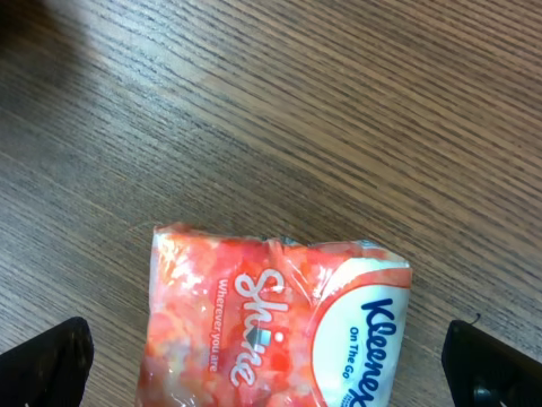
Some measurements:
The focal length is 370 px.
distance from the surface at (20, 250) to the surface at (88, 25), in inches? They're about 3.4 inches apart.
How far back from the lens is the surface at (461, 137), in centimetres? I'd estimate 11.9 centimetres.
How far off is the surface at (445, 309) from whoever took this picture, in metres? About 0.121 metres from the camera.
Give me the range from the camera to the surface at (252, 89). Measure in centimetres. Close to 12.5 centimetres.
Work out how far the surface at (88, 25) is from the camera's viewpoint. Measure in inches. Around 5.1 inches.
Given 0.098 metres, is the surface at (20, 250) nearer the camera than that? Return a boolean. False
